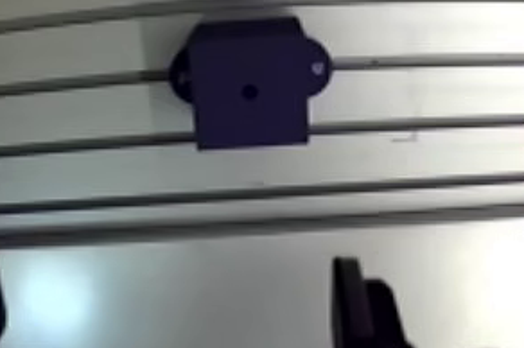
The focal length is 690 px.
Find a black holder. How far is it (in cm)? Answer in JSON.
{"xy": [248, 70], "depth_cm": 43.3}
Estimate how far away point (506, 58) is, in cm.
51.3
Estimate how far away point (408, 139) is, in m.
0.530
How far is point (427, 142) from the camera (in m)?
0.533
